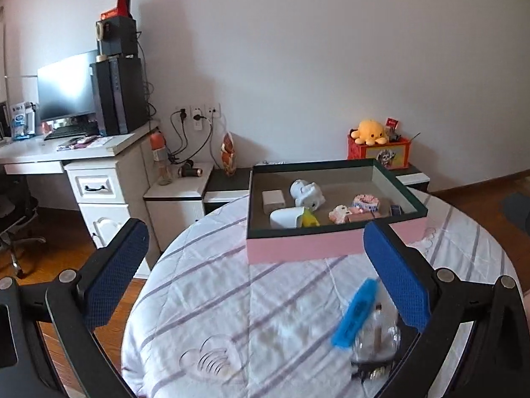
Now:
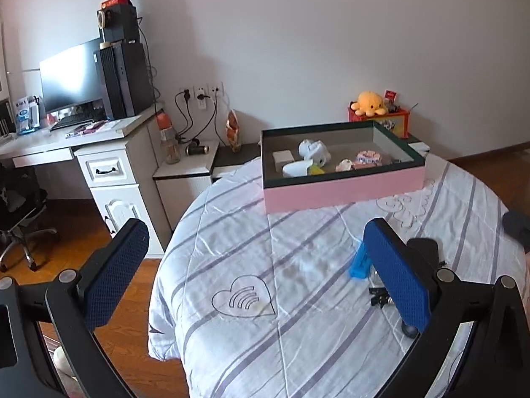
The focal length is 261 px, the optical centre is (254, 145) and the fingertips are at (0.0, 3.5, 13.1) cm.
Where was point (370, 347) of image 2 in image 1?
out of view
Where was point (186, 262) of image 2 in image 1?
[157, 313]
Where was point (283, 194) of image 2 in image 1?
[268, 245]
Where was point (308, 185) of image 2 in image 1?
[296, 237]
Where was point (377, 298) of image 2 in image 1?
[359, 372]
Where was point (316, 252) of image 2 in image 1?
[298, 315]
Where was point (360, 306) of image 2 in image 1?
[339, 380]
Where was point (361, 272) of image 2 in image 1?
[345, 342]
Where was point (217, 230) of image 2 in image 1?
[193, 280]
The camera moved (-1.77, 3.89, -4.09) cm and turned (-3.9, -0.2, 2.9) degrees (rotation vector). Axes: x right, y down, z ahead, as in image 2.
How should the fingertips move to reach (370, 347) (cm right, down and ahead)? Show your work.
Same point in image 1: out of view, so can't triangulate
Depth ≈ 16.4 cm
Right of the camera ≈ 10.5 cm
Down from the camera ≈ 18.3 cm
Offset = (right, down, depth) - fingertips = (10.5, 18.3, 16.4) - (0.0, 3.5, 13.1) = (10.5, 14.8, 3.3) cm
Is that point where the fingertips would close? no
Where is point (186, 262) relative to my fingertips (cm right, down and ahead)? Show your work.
Same point in image 1: (157, 313)
Lens distortion: too large to triangulate
Depth ≈ 30.6 cm
Right of the camera ≈ -8.8 cm
Down from the camera ≈ 15.3 cm
Offset = (right, down, depth) - fingertips = (-8.8, 15.3, 30.6) - (0.0, 3.5, 13.1) = (-8.8, 11.8, 17.5) cm
Is that point where the fingertips would close? no
